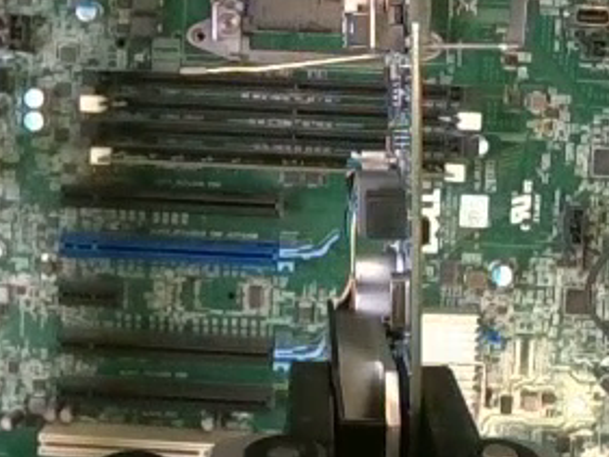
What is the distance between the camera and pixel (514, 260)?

35.0 cm

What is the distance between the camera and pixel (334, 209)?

34.8 cm

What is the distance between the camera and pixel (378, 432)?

12.9 cm

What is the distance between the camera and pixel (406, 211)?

14.6 cm

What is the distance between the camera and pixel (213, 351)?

35.6 cm

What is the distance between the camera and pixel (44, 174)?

35.1 cm

